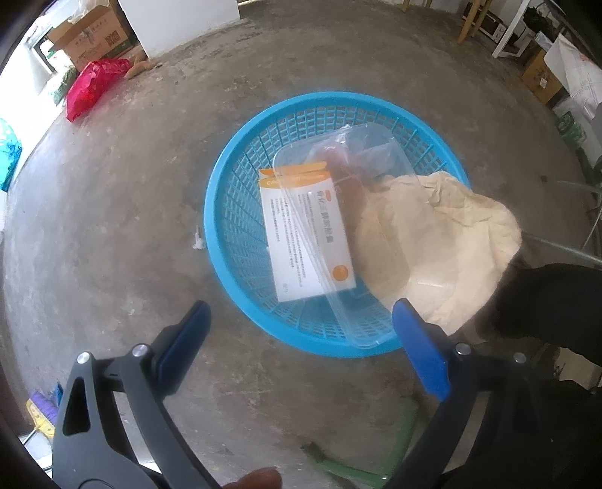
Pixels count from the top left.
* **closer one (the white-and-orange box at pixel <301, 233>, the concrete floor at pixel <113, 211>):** the white-and-orange box
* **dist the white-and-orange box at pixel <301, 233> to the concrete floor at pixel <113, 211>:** 50 cm
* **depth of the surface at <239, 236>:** 21 cm
